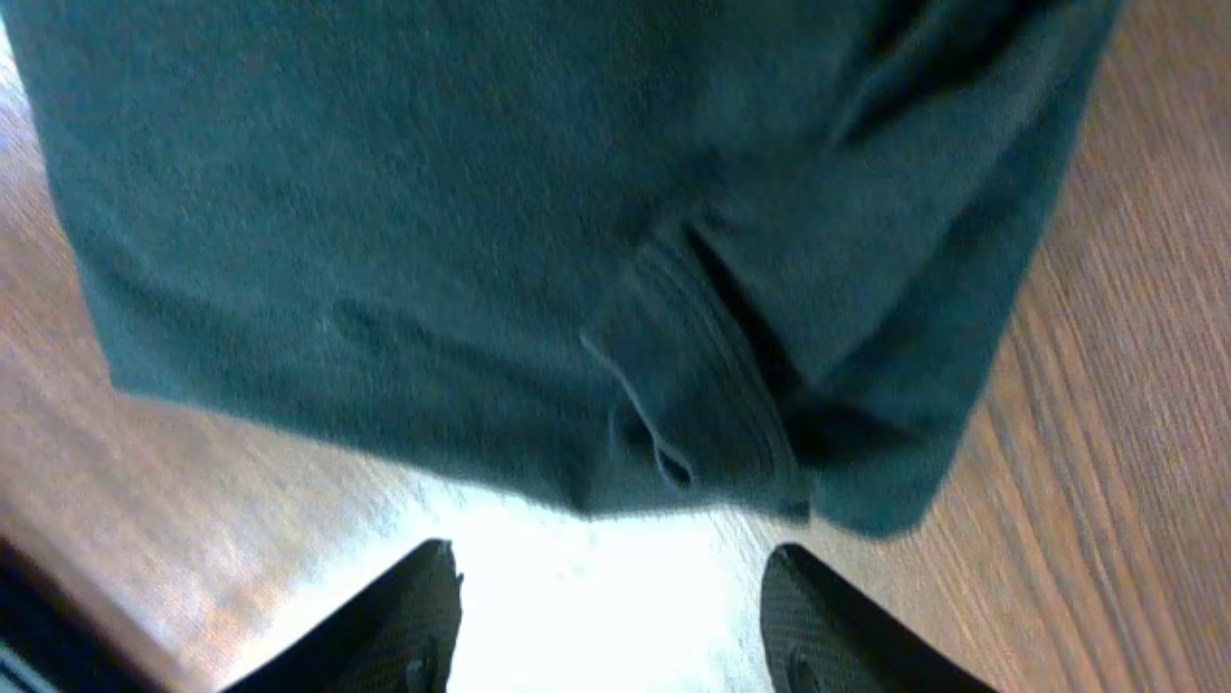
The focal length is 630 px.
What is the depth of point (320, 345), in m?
0.188
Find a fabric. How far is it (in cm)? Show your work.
Pixel: (587, 251)
Edges: (79, 266), (1024, 266)
Size in the image = 1024 - 79 = 945 px
True size: about 27.1 cm
Distance = focal length * true size / size in the image = 630 * 27.1 / 945 = 18.1 cm
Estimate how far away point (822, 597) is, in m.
0.073
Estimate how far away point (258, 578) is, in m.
0.230
